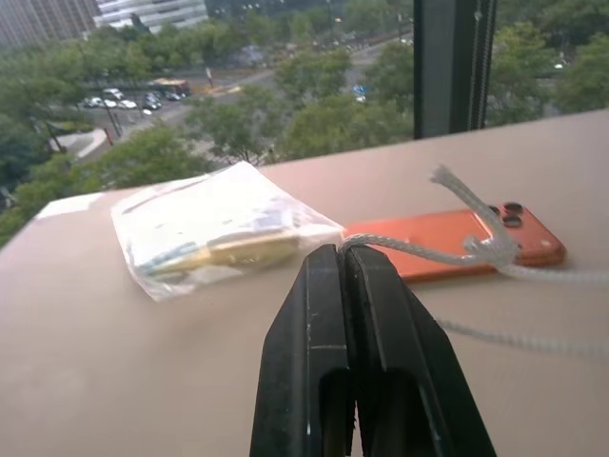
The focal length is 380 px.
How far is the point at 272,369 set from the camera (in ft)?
0.200

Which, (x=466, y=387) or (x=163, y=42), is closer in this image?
(x=466, y=387)

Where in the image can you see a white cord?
(419, 249)

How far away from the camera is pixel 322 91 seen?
118.0cm

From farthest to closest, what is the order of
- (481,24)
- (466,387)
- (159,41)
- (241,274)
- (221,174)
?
(159,41) → (481,24) → (221,174) → (241,274) → (466,387)

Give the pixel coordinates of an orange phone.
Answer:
[447, 244]

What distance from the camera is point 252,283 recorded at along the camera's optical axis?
32.8cm

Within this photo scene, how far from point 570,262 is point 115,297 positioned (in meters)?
0.384

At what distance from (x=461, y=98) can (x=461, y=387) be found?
0.959 m

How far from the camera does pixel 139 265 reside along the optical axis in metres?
0.346

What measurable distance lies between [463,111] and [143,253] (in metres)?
0.817

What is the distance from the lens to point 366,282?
0.248 feet

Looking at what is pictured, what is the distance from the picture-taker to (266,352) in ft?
0.211

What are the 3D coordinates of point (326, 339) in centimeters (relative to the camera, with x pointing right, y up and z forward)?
(0.4, -1.8, 6.3)

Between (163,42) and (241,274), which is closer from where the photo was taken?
(241,274)

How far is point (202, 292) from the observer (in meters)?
0.329

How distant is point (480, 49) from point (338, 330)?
35.81 inches

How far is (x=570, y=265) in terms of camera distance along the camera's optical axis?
0.279 m

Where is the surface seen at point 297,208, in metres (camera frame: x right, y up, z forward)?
(-0.008, 0.022, 0.392)
